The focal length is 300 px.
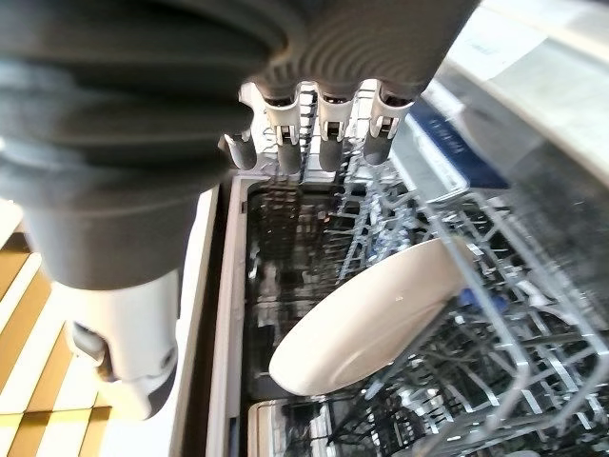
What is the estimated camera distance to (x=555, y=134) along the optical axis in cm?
8.6

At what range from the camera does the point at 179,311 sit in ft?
0.25

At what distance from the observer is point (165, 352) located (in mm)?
74

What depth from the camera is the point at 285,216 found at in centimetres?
57.4

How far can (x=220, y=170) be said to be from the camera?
2.35 inches

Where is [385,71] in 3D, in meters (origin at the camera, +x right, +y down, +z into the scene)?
(0.025, -0.044, 0.078)

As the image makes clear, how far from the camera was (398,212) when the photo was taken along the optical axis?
1.067ft

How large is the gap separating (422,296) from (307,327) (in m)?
0.07

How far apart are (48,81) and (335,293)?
15.2 centimetres

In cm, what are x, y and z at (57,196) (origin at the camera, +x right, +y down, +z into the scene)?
(-3.4, -0.7, 4.5)

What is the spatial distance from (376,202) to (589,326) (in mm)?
269

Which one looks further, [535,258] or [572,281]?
[572,281]

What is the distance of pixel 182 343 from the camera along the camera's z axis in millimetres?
305

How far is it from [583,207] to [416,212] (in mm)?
145

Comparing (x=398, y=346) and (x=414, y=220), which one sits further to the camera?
(x=414, y=220)

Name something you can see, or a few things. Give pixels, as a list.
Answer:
- matt cream plate (371, 325)

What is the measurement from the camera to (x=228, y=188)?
526mm
